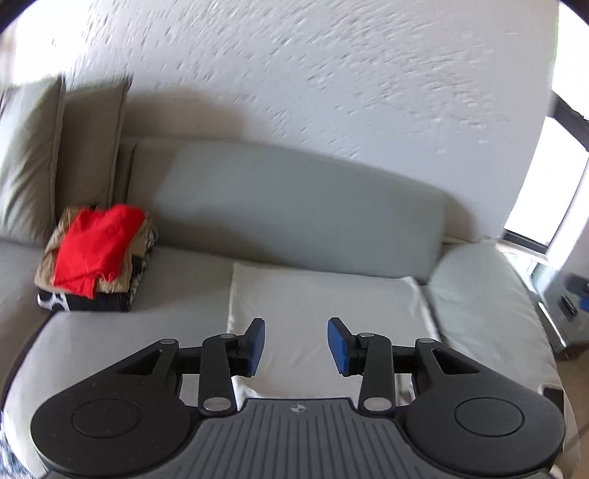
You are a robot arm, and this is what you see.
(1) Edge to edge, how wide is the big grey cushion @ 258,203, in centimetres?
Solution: 19.7cm.
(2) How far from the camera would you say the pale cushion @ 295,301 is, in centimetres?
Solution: 40.5cm.
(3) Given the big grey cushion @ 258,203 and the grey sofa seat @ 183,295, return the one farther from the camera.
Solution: The big grey cushion.
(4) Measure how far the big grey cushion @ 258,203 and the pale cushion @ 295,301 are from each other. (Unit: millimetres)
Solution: 172mm.
